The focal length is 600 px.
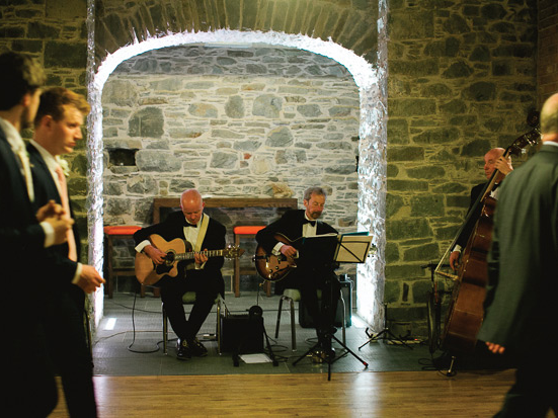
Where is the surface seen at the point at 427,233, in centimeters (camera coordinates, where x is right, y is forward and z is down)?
(139, 567, 23)

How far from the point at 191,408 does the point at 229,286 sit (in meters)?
4.40

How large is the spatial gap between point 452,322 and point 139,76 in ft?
18.0

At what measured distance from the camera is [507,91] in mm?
5752

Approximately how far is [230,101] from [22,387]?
254 inches

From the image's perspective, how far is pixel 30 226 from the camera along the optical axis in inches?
81.6

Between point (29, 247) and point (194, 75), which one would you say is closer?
point (29, 247)

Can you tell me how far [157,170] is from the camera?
805 cm

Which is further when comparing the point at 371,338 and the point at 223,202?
the point at 223,202

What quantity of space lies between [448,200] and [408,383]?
6.43ft

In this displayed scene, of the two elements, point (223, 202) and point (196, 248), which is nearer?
point (196, 248)

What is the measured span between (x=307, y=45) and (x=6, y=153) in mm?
4366

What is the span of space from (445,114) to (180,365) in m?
3.27

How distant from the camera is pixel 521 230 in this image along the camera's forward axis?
2.25 m

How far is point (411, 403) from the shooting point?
3981 mm

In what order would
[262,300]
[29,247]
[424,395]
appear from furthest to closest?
[262,300], [424,395], [29,247]

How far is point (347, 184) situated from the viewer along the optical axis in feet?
27.7

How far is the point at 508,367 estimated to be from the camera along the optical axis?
482cm

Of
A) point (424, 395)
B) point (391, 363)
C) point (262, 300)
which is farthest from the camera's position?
point (262, 300)

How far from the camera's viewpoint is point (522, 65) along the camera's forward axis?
18.9 ft

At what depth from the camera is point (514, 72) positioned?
226 inches

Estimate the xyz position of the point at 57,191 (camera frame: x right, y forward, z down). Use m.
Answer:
(-0.88, 2.40, -0.07)

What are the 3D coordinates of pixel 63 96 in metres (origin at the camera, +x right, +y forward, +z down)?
(-0.87, 2.43, -0.45)
